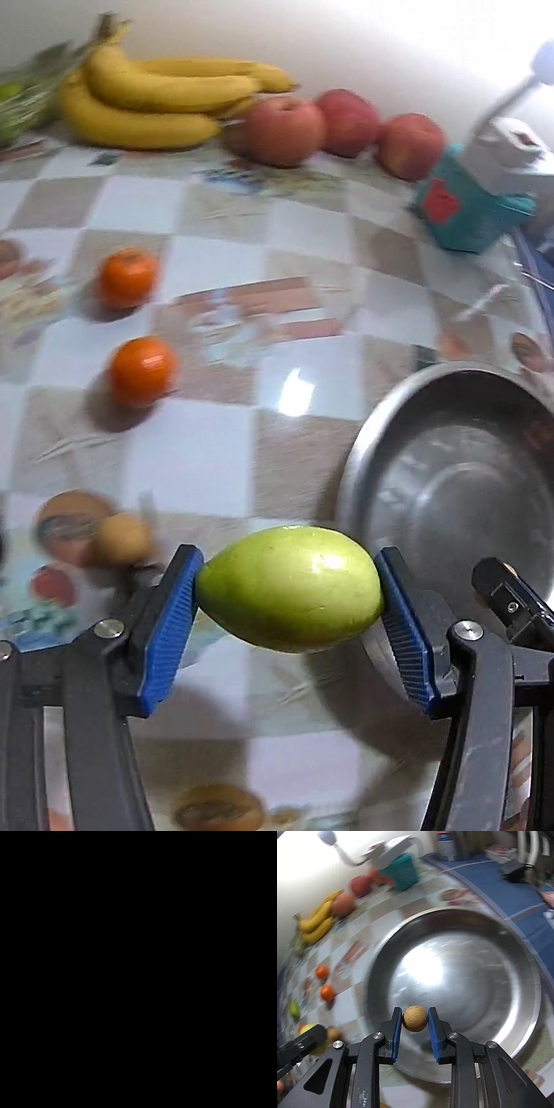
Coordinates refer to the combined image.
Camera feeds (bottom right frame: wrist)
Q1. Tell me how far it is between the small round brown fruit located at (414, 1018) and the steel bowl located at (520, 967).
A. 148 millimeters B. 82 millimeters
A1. A. 148 millimeters

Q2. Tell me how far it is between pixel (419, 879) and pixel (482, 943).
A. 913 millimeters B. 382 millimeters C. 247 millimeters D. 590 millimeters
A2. C. 247 millimeters

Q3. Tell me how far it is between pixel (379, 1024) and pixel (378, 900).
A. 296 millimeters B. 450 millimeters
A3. A. 296 millimeters

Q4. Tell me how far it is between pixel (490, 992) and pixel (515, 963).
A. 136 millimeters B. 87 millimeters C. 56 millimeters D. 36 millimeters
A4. C. 56 millimeters

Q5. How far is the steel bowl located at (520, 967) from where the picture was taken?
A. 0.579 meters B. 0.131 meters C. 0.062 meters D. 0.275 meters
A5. B. 0.131 meters

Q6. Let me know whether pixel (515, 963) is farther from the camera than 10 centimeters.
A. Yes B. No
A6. A. Yes

